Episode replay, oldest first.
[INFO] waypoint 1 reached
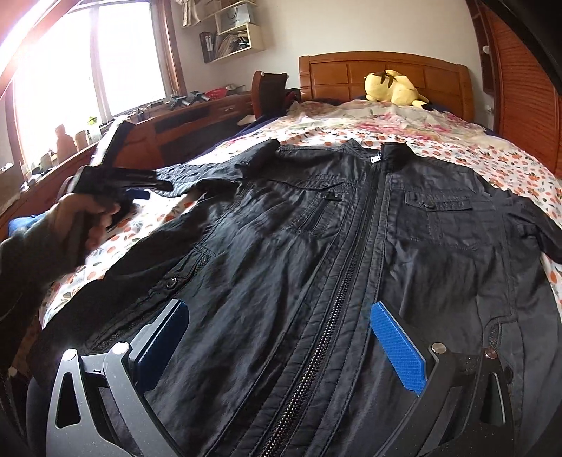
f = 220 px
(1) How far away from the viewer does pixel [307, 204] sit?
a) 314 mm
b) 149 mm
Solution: a) 314 mm
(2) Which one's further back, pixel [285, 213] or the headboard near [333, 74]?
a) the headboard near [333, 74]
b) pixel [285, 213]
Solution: a) the headboard near [333, 74]
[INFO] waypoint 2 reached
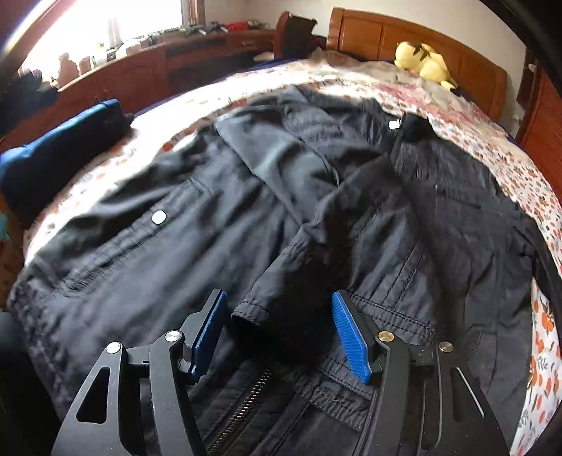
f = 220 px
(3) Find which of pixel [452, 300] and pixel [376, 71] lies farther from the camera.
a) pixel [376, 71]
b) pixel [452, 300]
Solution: a) pixel [376, 71]
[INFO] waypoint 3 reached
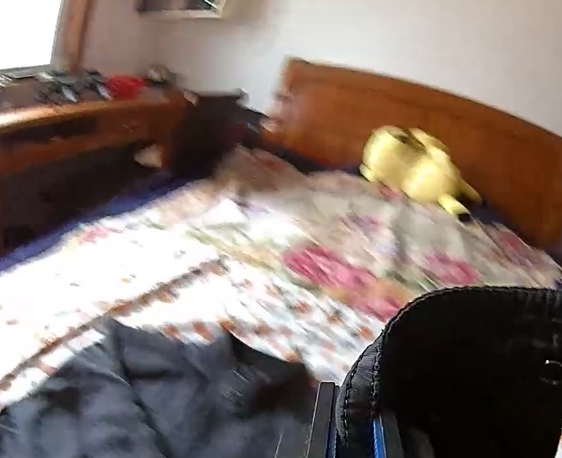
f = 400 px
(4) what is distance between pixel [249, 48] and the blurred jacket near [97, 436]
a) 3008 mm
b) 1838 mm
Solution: b) 1838 mm
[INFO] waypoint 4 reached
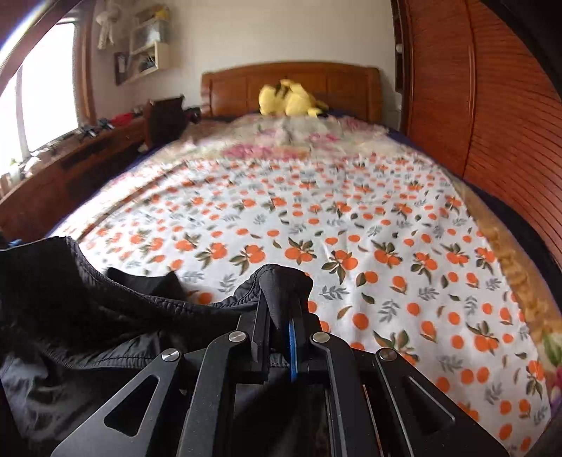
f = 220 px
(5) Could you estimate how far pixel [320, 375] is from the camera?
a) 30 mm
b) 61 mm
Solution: b) 61 mm
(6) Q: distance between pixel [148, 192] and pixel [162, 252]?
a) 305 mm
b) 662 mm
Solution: a) 305 mm
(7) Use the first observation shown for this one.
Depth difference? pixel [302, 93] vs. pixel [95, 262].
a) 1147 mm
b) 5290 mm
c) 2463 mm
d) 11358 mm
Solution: a) 1147 mm
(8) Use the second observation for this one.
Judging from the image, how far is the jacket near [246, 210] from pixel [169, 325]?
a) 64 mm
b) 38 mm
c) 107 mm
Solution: c) 107 mm
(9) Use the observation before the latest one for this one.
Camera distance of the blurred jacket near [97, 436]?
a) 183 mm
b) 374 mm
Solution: b) 374 mm
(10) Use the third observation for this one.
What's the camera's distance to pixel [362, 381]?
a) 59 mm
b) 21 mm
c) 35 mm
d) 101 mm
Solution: d) 101 mm
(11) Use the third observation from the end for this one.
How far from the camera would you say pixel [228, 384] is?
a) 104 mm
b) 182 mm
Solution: a) 104 mm
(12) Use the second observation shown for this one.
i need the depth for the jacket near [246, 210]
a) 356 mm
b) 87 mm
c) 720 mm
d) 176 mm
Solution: d) 176 mm
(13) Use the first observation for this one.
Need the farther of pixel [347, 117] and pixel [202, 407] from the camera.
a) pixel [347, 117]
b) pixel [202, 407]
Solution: a) pixel [347, 117]
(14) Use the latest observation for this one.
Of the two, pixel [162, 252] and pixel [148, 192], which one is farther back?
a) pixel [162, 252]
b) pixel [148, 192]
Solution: b) pixel [148, 192]
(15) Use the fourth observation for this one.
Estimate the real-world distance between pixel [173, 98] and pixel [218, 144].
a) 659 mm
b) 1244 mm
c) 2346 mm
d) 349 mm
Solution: a) 659 mm
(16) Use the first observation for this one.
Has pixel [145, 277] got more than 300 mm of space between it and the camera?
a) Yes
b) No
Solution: b) No
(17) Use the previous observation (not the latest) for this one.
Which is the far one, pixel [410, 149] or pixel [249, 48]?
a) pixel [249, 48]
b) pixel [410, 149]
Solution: a) pixel [249, 48]
